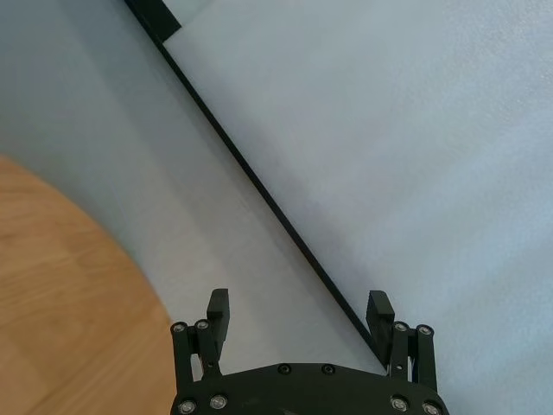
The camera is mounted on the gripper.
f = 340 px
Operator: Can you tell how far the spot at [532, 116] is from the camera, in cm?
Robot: about 43.8 cm
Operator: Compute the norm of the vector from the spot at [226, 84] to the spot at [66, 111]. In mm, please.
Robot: about 340 mm
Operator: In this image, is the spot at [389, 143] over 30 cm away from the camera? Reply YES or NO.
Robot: YES
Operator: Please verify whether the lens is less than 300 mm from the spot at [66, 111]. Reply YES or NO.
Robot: NO
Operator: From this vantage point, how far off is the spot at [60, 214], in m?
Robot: about 0.482 m
